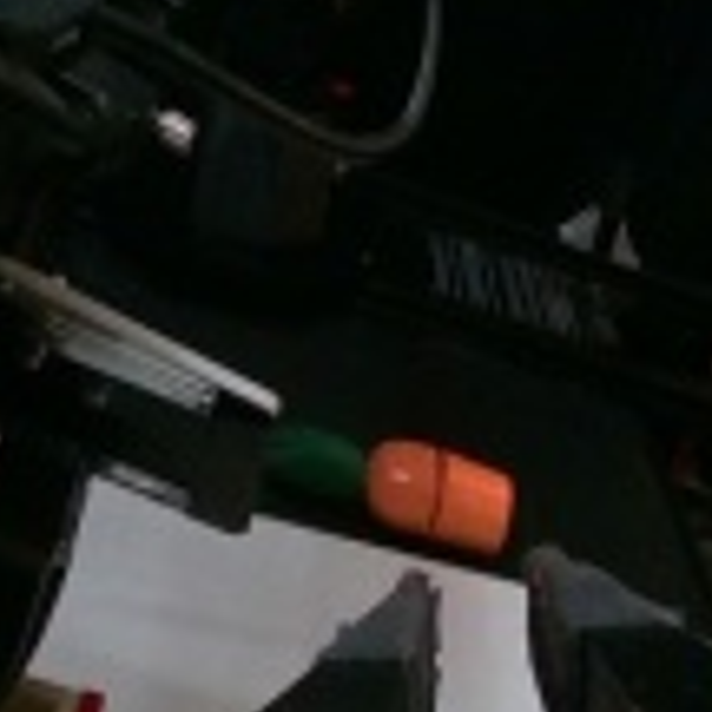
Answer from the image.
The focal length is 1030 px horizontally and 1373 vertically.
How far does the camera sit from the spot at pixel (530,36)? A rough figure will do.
About 79 centimetres
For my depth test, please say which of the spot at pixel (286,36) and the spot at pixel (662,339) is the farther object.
The spot at pixel (662,339)
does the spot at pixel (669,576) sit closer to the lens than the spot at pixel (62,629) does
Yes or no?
No
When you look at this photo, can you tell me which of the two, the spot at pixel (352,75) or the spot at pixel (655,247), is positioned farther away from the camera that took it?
The spot at pixel (655,247)
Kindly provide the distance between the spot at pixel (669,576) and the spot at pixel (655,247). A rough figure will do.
About 33 centimetres
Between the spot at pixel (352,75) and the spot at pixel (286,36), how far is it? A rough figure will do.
About 5 centimetres
